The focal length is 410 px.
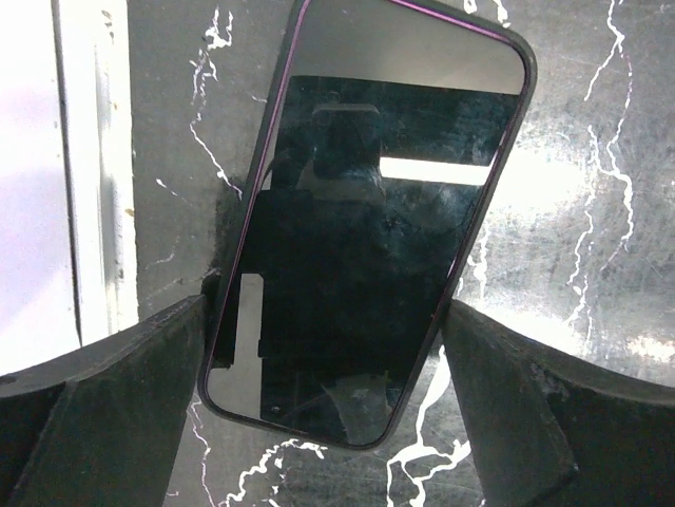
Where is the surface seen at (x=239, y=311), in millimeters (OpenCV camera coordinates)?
(-32, 19, 148)

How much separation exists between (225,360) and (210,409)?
0.024m

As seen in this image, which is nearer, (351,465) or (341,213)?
(341,213)

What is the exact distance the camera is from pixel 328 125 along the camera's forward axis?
12.9 cm

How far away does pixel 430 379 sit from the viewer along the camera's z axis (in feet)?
0.521

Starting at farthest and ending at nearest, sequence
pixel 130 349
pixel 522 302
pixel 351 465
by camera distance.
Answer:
pixel 351 465 → pixel 522 302 → pixel 130 349

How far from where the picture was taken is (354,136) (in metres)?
0.129

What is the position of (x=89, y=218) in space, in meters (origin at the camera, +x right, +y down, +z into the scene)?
(-0.085, -0.014, 0.145)

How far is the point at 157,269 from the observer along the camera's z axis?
5.87 inches

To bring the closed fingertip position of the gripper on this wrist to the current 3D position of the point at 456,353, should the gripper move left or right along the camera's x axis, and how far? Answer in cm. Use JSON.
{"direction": "right", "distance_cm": 4.3}

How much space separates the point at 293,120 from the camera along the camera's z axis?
0.422ft

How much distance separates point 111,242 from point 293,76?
86 mm

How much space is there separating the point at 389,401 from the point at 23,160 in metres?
0.158

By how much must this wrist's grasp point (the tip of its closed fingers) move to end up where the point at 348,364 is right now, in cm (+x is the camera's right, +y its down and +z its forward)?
(0.9, 2.2, 0.5)

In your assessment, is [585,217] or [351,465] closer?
[585,217]

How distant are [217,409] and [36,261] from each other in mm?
87

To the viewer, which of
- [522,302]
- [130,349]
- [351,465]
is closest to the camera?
[130,349]

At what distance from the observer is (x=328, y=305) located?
14.7 centimetres

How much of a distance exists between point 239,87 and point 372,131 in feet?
0.148

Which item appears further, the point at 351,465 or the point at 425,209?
the point at 351,465

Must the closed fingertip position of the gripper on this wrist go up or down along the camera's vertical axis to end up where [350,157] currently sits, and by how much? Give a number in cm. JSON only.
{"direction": "up", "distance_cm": 5.0}

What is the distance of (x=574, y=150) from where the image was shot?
0.135m

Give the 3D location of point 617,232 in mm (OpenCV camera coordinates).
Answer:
(100, -8, 142)

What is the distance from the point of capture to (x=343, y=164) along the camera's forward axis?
5.19 inches

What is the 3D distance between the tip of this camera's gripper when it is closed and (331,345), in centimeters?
1.5

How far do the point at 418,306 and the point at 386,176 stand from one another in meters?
0.047

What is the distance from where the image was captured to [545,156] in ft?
0.446
